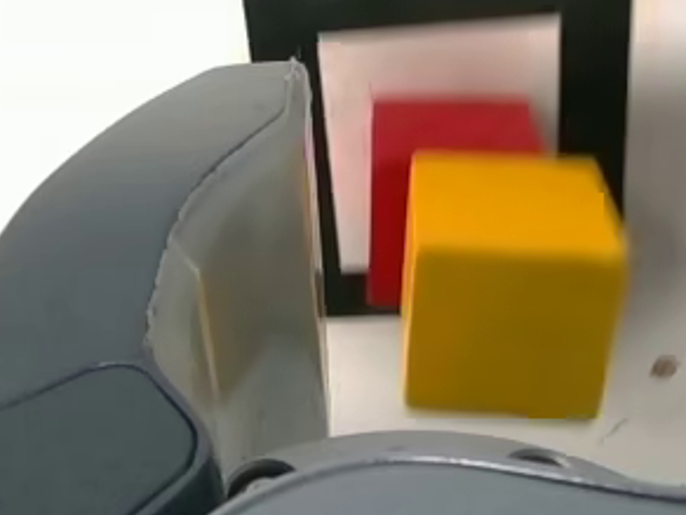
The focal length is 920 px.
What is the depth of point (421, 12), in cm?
23.4
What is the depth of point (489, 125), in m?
0.23
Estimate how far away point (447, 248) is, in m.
0.17
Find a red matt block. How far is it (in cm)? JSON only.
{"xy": [414, 125], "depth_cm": 22.9}
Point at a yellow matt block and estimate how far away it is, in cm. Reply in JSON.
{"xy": [515, 278], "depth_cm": 17.5}
